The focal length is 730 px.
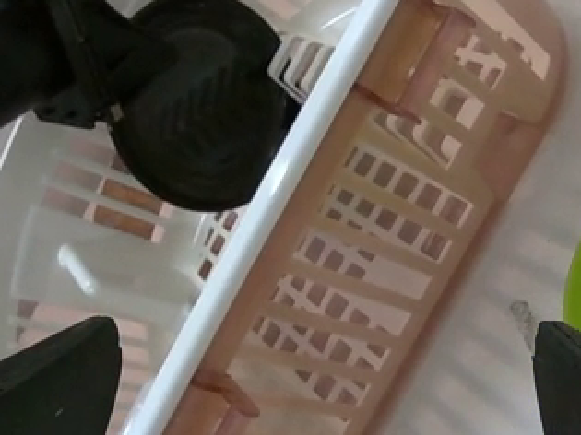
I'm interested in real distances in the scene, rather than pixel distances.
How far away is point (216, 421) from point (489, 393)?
0.152 meters

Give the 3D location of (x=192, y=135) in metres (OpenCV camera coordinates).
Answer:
(-0.061, -0.052, 0.469)

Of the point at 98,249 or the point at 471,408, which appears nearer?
the point at 471,408

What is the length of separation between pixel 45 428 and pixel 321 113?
18.3cm

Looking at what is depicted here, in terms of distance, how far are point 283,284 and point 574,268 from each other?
0.144 meters

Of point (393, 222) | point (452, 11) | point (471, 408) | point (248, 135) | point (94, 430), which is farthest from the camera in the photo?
point (248, 135)

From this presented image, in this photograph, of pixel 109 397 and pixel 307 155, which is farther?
pixel 307 155

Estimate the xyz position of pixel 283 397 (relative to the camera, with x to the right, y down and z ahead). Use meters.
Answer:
(-0.003, 0.082, 0.331)

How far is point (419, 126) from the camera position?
0.314 metres

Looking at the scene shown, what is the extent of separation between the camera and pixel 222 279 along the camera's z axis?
0.285m

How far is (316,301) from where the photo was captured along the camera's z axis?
12.62 inches

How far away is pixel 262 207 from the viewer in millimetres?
281

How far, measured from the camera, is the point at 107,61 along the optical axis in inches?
16.92

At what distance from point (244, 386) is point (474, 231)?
0.500ft

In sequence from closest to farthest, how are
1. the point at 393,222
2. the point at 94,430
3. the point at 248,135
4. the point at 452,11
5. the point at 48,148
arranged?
the point at 94,430 < the point at 452,11 < the point at 393,222 < the point at 248,135 < the point at 48,148

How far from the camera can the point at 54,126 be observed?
543 mm

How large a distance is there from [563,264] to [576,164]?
0.055 metres

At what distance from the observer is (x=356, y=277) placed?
0.333m

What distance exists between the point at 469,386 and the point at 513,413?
31 mm

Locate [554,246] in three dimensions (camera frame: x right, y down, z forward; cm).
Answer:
(13.7, 1.5, 36.7)

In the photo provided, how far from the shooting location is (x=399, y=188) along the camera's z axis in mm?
324

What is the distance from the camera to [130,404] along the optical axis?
20.45 inches

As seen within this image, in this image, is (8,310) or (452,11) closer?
(452,11)
